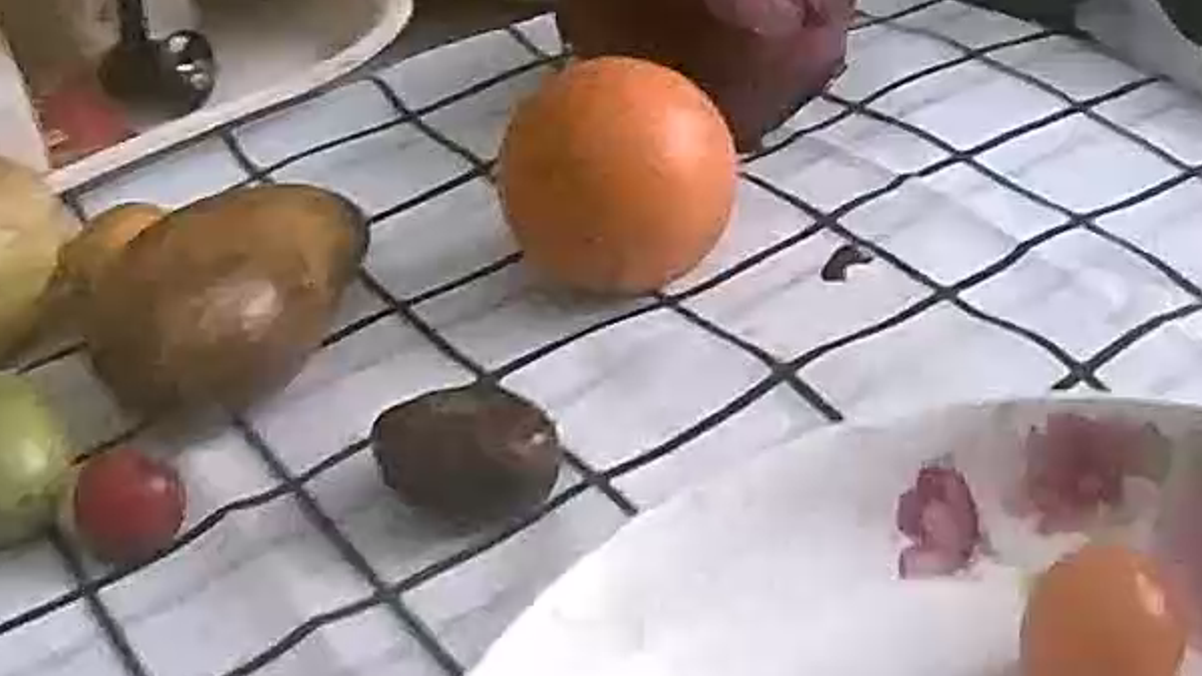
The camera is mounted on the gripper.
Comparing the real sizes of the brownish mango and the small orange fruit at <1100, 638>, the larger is the brownish mango.
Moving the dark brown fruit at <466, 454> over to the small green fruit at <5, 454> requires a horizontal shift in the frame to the left.
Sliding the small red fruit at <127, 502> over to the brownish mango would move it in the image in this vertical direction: up.
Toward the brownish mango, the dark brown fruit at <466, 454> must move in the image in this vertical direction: up.
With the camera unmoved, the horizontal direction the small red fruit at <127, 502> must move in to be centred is right.
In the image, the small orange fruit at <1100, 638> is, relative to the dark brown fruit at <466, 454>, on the right.
